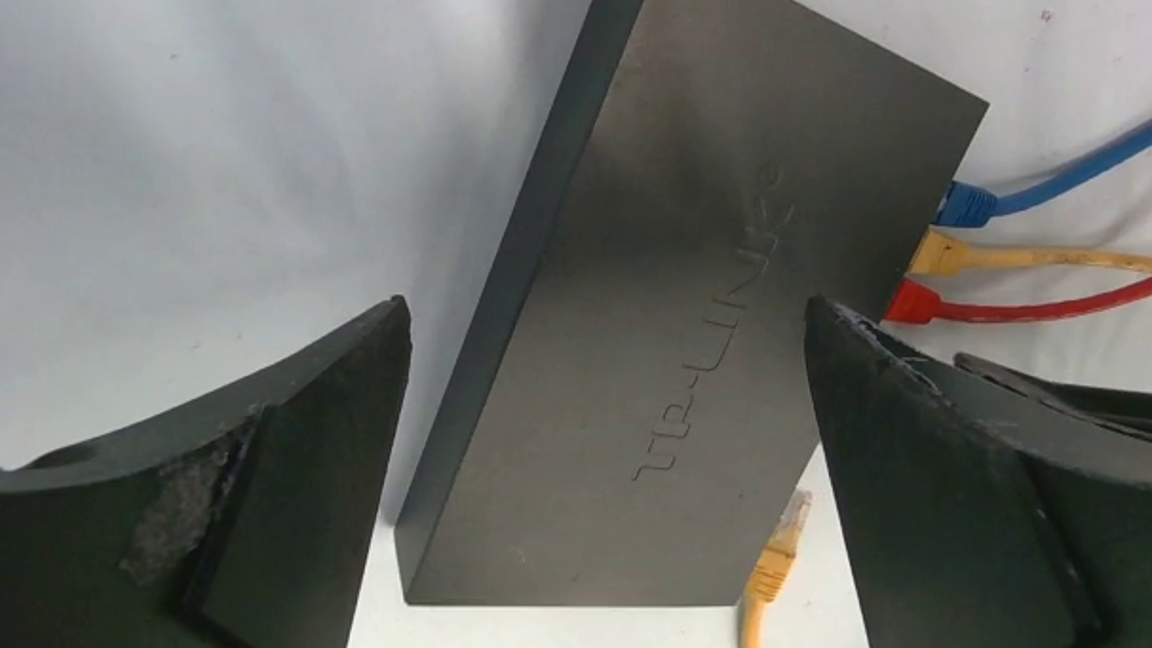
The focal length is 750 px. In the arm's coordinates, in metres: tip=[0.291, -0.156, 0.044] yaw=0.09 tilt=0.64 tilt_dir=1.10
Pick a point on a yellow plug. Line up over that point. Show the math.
Yellow plug: at (767, 590)
Where the gripper would land: (584, 293)
Error right in the image ≈ 0.070 m
Error up in the image ≈ -0.132 m
Image right, in the arm's axes = (cos(yaw), sin(yaw)) = (cos(0.09), sin(0.09)) = (0.996, 0.090)
Image up, in the arm's axes = (-sin(yaw), cos(yaw)) = (-0.090, 0.996)
Move = error right * image right + error up * image up = 0.070 * (0.996, 0.090) + (-0.132) * (-0.090, 0.996) = (0.082, -0.125) m
New position = tip + move = (0.291, -0.156) + (0.082, -0.125) = (0.373, -0.281) m
Length of the move = sqrt(0.082^2 + (-0.125)^2) = 0.149 m
Lined up before the move (within 0.02 m)? 0.149 >= 0.02, so no
